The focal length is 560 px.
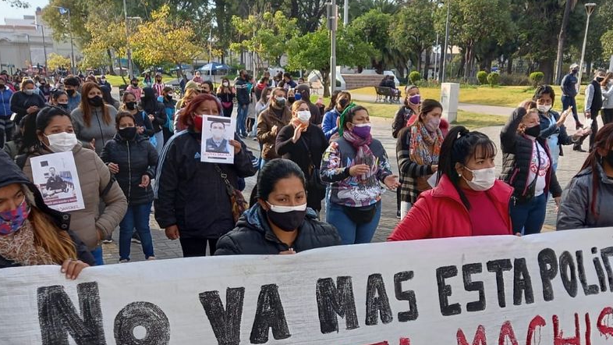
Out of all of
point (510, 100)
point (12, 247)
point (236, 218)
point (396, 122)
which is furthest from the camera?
point (510, 100)

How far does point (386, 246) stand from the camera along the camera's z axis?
2.71 m

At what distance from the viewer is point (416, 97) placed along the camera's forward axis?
732 centimetres

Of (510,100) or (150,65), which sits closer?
(510,100)

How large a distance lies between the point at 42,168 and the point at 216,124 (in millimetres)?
1154

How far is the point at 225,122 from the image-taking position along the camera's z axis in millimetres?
4128

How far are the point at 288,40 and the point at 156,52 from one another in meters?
11.0

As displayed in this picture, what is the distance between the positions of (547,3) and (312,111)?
37652mm

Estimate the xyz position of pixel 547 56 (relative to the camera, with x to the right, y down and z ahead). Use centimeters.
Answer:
(1784, -856, 4099)

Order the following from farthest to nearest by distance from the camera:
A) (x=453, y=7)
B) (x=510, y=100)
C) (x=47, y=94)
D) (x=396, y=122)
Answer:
1. (x=453, y=7)
2. (x=510, y=100)
3. (x=47, y=94)
4. (x=396, y=122)

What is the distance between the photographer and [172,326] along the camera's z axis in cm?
237

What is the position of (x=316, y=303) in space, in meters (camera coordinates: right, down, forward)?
(0.05, 0.59, 2.56)

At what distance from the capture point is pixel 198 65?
6822 centimetres

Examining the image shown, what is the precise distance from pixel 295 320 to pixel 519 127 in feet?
11.1

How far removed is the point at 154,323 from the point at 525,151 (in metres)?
3.77

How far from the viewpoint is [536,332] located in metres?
2.85

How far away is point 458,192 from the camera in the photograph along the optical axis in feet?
10.3

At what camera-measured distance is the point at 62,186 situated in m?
3.65

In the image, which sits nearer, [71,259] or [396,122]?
[71,259]

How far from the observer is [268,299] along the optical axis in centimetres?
250

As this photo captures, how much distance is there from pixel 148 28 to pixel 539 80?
25409mm

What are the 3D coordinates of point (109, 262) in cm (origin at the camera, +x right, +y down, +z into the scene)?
(-206, 94, 600)

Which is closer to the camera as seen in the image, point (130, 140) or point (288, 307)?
point (288, 307)
